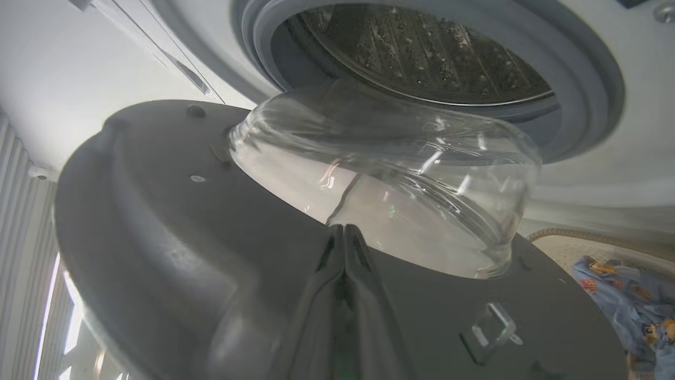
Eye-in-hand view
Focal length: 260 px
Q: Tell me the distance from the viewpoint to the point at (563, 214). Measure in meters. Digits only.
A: 0.376
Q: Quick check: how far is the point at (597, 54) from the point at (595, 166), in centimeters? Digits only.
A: 17.3
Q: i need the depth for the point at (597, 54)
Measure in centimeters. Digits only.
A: 12.3
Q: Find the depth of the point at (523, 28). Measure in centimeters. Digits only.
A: 12.0
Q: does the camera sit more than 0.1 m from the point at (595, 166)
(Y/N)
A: Y
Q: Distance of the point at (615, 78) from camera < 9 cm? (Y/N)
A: N
